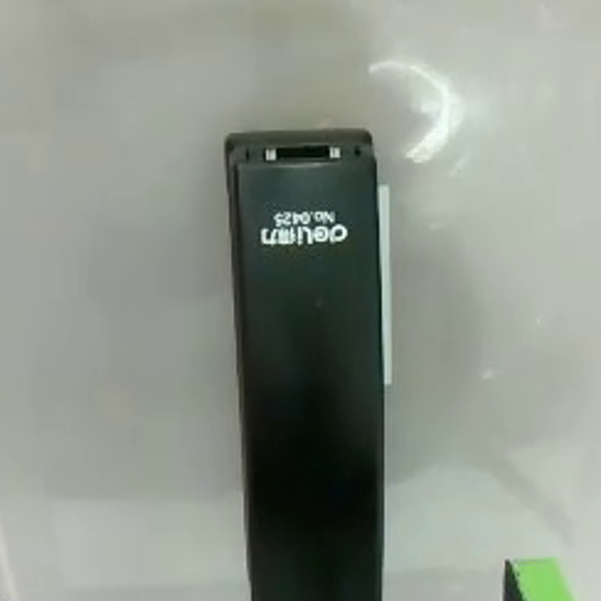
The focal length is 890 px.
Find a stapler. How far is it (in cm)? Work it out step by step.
Location: (306, 405)
Endpoints: (239, 415), (382, 407)
Size in the image = sqrt((382 - 239)**2 + (415 - 407)**2) = 143 px
Real size ~ 2.8 cm
Depth = focal length * real size / size in the image = 890 * 2.8 / 143 = 17.4 cm
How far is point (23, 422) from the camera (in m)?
0.230
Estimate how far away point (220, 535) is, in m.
0.240
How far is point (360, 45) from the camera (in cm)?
18.9
